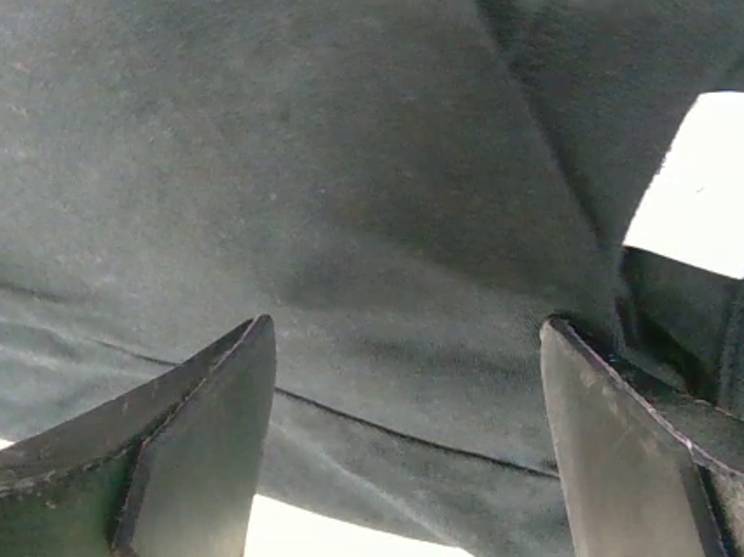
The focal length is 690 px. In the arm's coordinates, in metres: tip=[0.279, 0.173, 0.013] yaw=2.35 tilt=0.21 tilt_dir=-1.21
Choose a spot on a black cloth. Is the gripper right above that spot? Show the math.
Black cloth: at (355, 81)
Going straight down, the gripper lands at: (409, 323)
Offset right in the picture ≈ -0.010 m
Offset up in the picture ≈ 0.057 m
Picture right, in the arm's axes = (cos(yaw), sin(yaw)) = (cos(2.35), sin(2.35)) = (-0.703, 0.711)
Picture up, in the arm's axes = (-sin(yaw), cos(yaw)) = (-0.711, -0.703)
Move = offset right · picture right + offset up · picture up = -0.010 · (-0.703, 0.711) + 0.057 · (-0.711, -0.703) = (-0.033, -0.047) m
Target = tip + move = (0.279, 0.173) + (-0.033, -0.047) = (0.246, 0.126) m
Length of the move = √((-0.033)² + (-0.047)²) = 0.057 m
Lined up (within 0.02 m)? 0.057 ≥ 0.02, so no
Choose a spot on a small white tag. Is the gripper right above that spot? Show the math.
Small white tag: at (708, 203)
Going straight down, the gripper lands at: (409, 323)
Offset right in the picture ≈ 0.051 m
Offset up in the picture ≈ 0.044 m
Picture right, in the arm's axes = (cos(yaw), sin(yaw)) = (cos(2.35), sin(2.35)) = (-0.703, 0.711)
Picture up, in the arm's axes = (-sin(yaw), cos(yaw)) = (-0.711, -0.703)
Move = offset right · picture right + offset up · picture up = 0.051 · (-0.703, 0.711) + 0.044 · (-0.711, -0.703) = (-0.067, 0.005) m
Target = tip + move = (0.279, 0.173) + (-0.067, 0.005) = (0.212, 0.178) m
Length of the move = √((-0.067)² + 0.005²) = 0.067 m
Lined up (within 0.02 m)? 0.067 ≥ 0.02, so no
